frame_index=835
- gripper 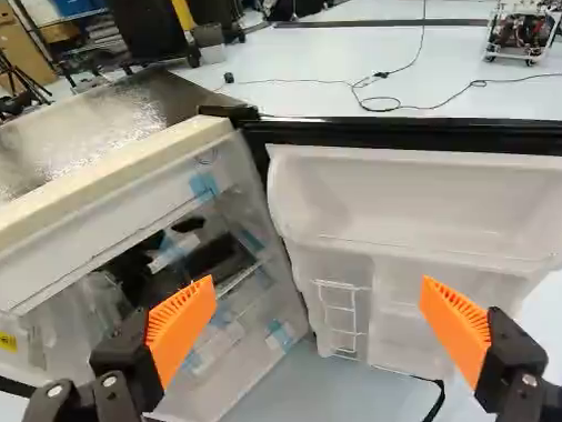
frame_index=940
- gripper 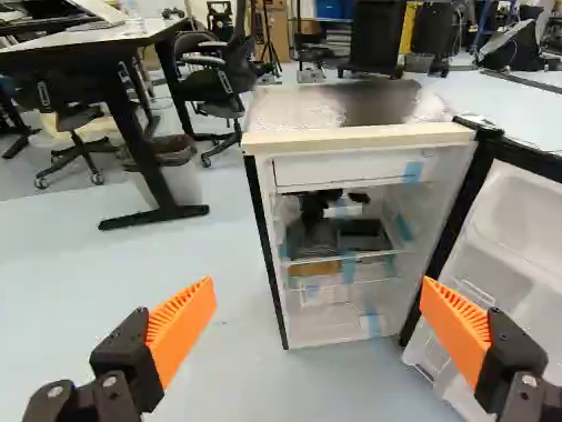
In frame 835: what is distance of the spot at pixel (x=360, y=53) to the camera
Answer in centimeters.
305 cm
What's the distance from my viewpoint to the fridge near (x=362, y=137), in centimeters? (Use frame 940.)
46 cm
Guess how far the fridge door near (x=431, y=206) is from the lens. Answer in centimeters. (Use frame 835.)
36 cm
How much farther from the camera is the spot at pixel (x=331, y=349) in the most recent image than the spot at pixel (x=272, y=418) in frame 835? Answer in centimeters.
16 cm
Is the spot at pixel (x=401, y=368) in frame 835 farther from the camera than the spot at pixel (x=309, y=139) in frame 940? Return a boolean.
true
